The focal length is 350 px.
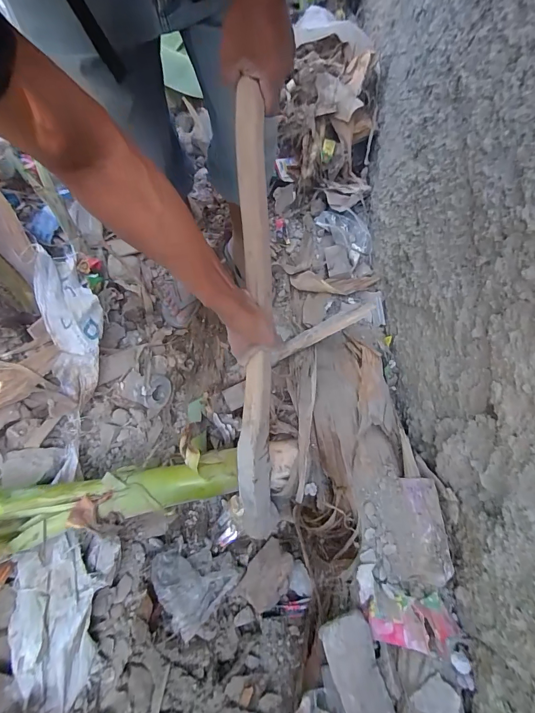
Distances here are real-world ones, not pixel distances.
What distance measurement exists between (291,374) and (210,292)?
42.7cm

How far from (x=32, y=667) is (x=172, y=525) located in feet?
0.909

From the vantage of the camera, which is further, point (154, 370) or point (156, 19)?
point (154, 370)

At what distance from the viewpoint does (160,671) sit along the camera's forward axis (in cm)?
59.1

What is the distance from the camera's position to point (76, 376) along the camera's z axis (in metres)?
0.809

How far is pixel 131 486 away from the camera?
0.592 metres

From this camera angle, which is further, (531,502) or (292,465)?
(292,465)

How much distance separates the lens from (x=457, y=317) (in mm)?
554

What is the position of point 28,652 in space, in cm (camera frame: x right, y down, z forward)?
(-35.5, 44.1, 51.9)

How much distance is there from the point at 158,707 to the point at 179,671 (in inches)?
2.03

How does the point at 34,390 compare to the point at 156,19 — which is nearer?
the point at 156,19

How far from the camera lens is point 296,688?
0.542m

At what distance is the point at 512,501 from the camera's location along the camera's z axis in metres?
0.404

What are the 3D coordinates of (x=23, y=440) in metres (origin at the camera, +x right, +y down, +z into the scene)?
(-0.523, 0.180, 0.746)

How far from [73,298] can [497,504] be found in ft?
2.973

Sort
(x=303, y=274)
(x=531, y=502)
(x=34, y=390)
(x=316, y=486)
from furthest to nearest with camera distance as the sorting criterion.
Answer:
(x=303, y=274), (x=34, y=390), (x=316, y=486), (x=531, y=502)

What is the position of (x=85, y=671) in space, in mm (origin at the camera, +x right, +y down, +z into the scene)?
(-285, 494, 548)

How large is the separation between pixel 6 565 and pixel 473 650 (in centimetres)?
72.6

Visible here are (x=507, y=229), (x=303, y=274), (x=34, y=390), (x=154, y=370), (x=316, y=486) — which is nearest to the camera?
(x=507, y=229)

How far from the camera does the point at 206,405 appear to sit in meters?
0.856

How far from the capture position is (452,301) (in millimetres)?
577

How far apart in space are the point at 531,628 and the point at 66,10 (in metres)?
0.869

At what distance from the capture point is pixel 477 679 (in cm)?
45.8
